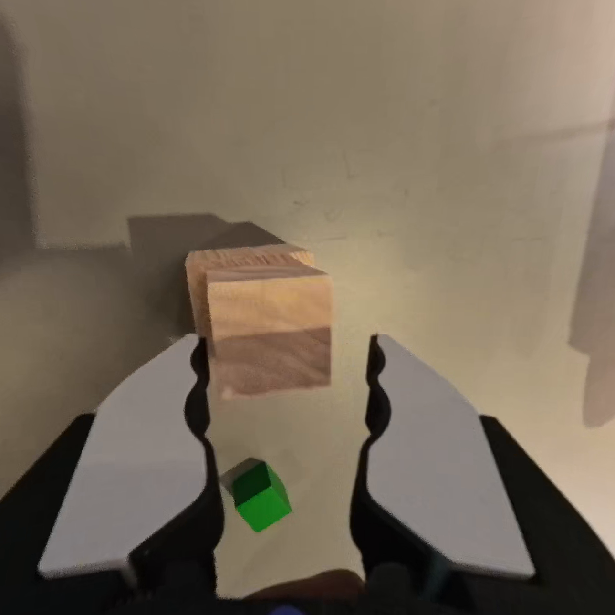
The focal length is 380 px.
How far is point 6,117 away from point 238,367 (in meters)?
0.149

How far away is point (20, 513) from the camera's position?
60mm

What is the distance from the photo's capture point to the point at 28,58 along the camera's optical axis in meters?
0.168

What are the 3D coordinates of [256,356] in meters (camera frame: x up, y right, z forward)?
(-0.017, -0.017, 0.123)

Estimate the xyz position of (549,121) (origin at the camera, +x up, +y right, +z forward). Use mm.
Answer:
(95, 128, 230)

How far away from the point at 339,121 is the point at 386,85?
0.090 ft

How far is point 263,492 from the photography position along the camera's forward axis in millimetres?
206

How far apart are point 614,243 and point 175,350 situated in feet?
0.911

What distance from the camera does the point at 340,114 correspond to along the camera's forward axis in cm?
20.3

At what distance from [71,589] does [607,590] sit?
8.0cm

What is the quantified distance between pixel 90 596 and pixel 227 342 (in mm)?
78

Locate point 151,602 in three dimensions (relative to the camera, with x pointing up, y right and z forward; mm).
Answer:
(-40, -21, 45)

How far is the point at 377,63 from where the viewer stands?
0.202 metres

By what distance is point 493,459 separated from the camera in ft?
0.253

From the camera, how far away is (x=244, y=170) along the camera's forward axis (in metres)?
0.196

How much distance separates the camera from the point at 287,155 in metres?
0.200

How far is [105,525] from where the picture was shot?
0.194ft
